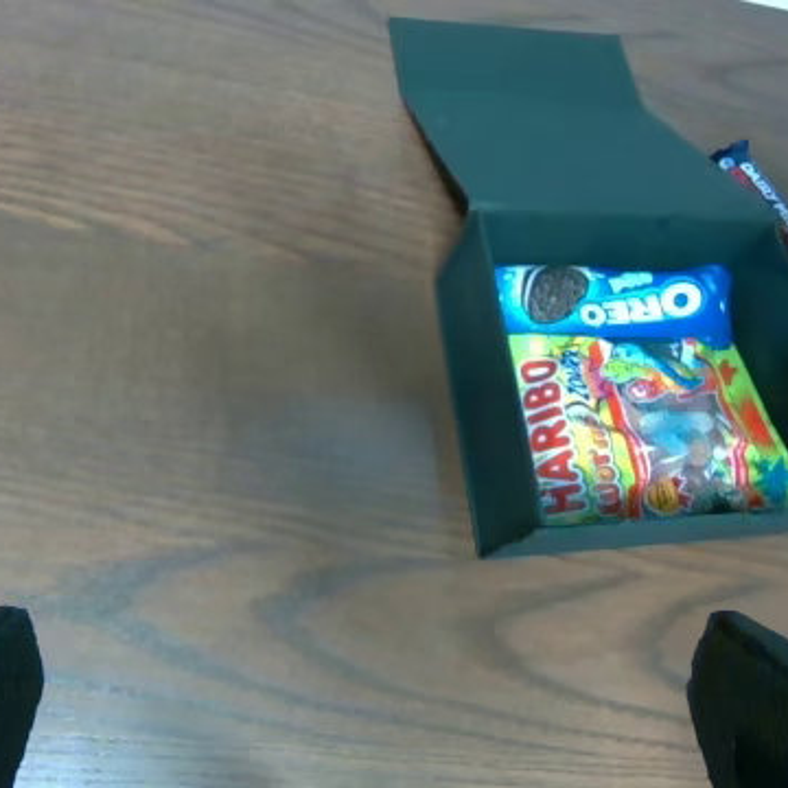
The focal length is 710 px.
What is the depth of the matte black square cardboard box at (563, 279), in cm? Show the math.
Real size: about 21.1 cm
Edges: (439, 300), (780, 243)
Size in pixels = sqrt((780 - 439)^2 + (300 - 243)^2) = 346 px
Depth = focal length * real size / size in pixels = 710 * 21.1 / 346 = 43.3 cm
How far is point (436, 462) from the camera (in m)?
0.417
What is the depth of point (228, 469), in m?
0.393
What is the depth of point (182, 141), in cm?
47.3
